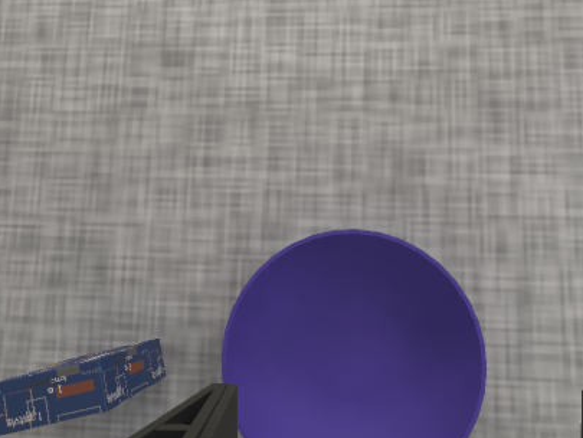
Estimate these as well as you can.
Tell me the distance from the viewpoint to the bowl seen at (354, 356). (in cm) Answer in JSON.
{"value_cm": 37.3}
Tell me the distance from the viewpoint to the spot at pixel (419, 339). (in cm) Answer in JSON.
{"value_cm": 36.5}
Tell me the distance from the viewpoint to the box seen at (74, 388). (in cm) Answer in JSON.
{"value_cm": 30.2}
